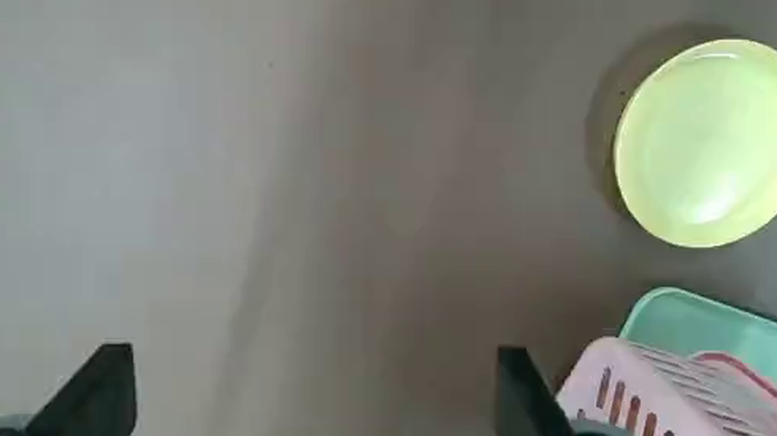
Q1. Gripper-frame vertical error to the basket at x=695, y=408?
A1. down: 2.0in

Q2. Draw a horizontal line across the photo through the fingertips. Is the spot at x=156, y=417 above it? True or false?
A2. false

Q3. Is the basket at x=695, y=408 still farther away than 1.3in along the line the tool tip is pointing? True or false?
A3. true

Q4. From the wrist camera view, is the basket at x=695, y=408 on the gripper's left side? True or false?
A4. false

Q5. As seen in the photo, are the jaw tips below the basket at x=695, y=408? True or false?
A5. false

